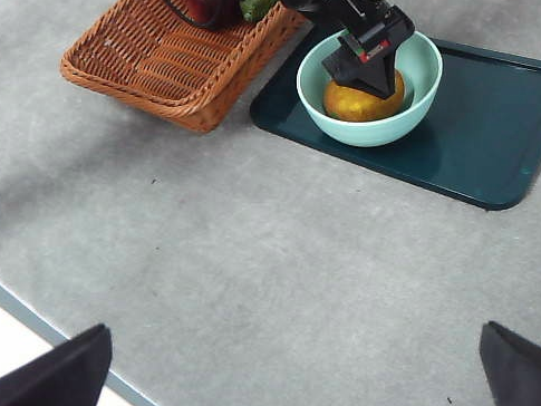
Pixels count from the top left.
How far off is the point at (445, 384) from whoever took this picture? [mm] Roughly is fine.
322 millimeters.
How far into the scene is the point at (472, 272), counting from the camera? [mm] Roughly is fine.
360 millimeters.
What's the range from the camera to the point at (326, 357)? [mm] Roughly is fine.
351 millimeters.
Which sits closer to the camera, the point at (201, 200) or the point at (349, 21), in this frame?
The point at (349, 21).
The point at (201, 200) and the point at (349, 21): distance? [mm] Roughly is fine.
198 millimeters.
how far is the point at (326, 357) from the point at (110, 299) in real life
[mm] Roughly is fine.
187 millimeters.
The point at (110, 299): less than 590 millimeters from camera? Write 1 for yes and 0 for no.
1
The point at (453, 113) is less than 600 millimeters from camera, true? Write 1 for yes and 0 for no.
1
